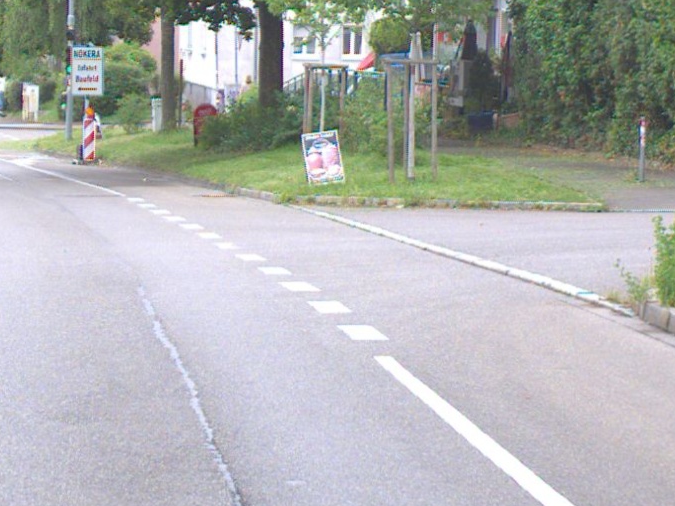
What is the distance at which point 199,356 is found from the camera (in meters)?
21.3

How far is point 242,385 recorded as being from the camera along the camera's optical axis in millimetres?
19275

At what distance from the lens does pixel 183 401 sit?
18.0 m

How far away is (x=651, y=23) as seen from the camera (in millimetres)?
59525

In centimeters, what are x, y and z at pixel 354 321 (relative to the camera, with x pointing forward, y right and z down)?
(2472, 12, 49)

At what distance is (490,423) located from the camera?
1697 cm

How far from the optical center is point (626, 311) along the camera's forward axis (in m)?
25.1

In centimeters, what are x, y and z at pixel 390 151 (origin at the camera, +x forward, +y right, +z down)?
(5874, 91, -172)

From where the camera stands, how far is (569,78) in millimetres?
67789

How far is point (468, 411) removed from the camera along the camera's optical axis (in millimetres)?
17690

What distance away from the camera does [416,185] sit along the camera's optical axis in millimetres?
50485
